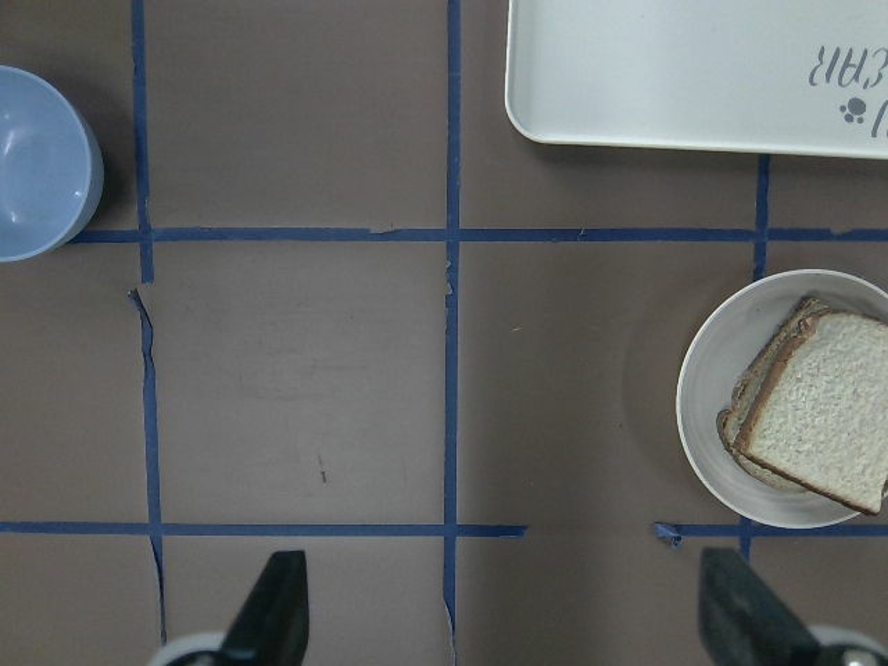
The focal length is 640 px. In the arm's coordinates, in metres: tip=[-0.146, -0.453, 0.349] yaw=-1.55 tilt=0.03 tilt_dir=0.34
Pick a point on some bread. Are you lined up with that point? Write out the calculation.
Bread: at (815, 423)
Spot straight below the gripper: (467, 371)
Gap right in the picture: about 0.262 m
Gap up in the picture: about -0.038 m
Picture right, in the arm's axes = (cos(yaw), sin(yaw)) = (cos(-1.55), sin(-1.55)) = (0.021, -1.000)
Picture up, in the arm's axes = (-sin(yaw), cos(yaw)) = (1.000, 0.021)
Move = gap right * picture right + gap up * picture up = 0.262 * (0.021, -1.000) + (-0.038) * (1.000, 0.021) = (-0.032, -0.263) m
Target = tip + move = (-0.146, -0.453) + (-0.032, -0.263) = (-0.178, -0.716) m
Length of the move = sqrt((-0.032)^2 + (-0.263)^2) = 0.265 m
Lined up (within 0.02 m)? 0.265 >= 0.02, so no
